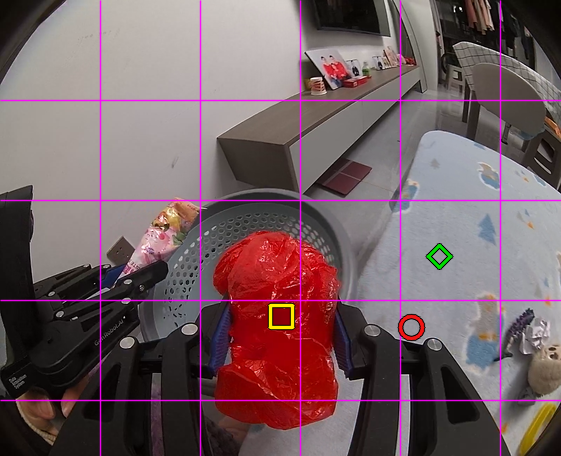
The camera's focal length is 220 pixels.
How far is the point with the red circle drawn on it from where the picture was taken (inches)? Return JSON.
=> {"estimate_in": 6.3}
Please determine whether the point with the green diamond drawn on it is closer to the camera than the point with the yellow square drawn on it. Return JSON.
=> {"estimate": false}
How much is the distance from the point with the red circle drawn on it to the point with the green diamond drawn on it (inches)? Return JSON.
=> {"estimate_in": 3.6}
